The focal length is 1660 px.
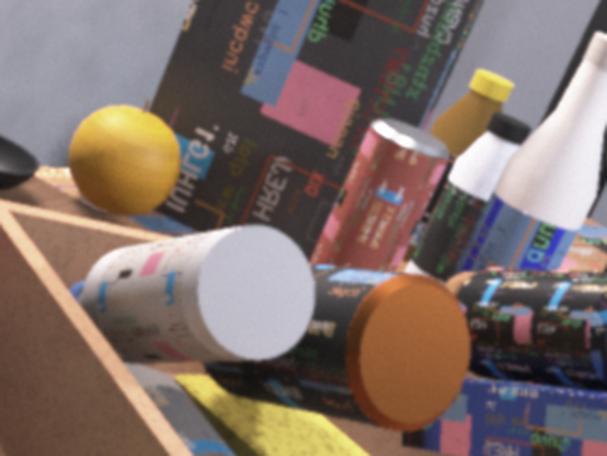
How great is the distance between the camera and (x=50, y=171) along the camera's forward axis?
3.767 ft

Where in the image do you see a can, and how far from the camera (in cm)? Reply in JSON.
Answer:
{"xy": [366, 353], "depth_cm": 67.8}

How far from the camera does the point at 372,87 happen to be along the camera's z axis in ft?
3.647

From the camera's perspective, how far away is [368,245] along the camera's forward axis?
3.459ft

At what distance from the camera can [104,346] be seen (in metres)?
0.685

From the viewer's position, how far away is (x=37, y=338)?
2.362ft

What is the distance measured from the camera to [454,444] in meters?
0.888

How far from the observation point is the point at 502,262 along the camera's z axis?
1077mm
